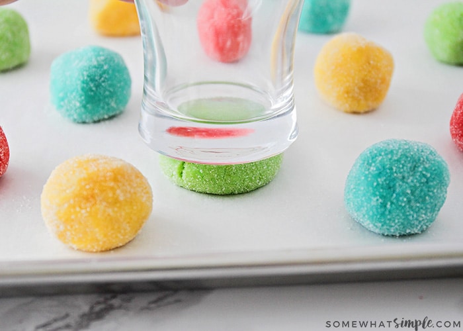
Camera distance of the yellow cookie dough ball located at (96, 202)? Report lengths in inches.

12.2

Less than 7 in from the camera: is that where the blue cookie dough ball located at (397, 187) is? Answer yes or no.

No

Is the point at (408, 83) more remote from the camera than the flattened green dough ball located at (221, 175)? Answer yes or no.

Yes

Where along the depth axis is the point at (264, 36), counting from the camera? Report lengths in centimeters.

33.7

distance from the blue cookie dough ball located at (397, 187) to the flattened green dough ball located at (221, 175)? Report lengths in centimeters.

6.2

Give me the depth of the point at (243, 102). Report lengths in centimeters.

34.6

